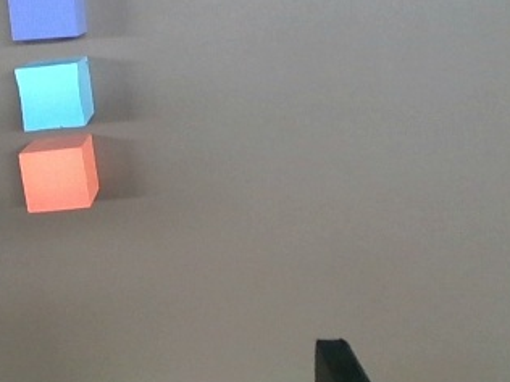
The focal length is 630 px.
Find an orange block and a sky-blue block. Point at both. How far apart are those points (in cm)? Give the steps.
Orange block: at (57, 166), depth ≈ 59.5 cm
Sky-blue block: at (57, 97), depth ≈ 57.8 cm
Gap in the image plane ≈ 6.5 cm
Depth gap = 59.5 - 57.8 = 1.7 cm
Total distance = √(gap in the image plane² + depth gap²) = √(6.5² + 1.7²) = 6.7 cm
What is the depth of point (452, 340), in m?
0.692
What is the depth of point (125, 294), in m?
0.691
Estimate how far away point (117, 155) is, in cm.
65.6
